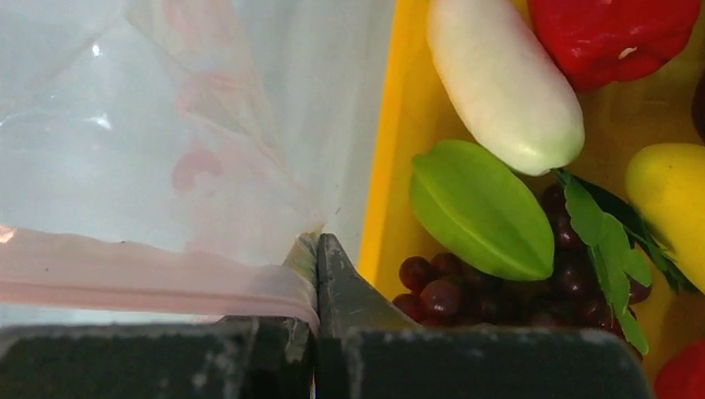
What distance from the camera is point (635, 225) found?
0.788 ft

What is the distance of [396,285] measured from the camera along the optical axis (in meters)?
0.285

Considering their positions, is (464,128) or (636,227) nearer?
(636,227)

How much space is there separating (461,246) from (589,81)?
11.6 centimetres

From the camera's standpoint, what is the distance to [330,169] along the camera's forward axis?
34.3cm

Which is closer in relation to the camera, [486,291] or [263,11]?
[486,291]

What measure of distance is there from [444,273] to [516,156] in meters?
0.080

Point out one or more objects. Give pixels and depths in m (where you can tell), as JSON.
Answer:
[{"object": "yellow tray", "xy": [395, 123], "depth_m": 0.266}, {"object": "strip", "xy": [72, 270]}, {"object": "bag", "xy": [105, 135]}]

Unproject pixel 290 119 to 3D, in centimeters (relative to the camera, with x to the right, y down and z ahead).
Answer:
(-4.8, -6.2, 35.6)

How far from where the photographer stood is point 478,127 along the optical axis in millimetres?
268

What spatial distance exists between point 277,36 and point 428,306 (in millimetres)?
240

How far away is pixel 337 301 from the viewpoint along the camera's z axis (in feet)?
0.297

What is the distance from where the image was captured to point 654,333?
0.880 ft

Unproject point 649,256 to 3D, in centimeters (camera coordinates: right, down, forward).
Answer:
(15.0, 2.9, 24.7)

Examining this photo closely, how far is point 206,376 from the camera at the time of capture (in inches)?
1.26

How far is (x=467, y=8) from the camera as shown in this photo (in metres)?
0.269

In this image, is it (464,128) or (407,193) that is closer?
(407,193)

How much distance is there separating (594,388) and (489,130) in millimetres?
243
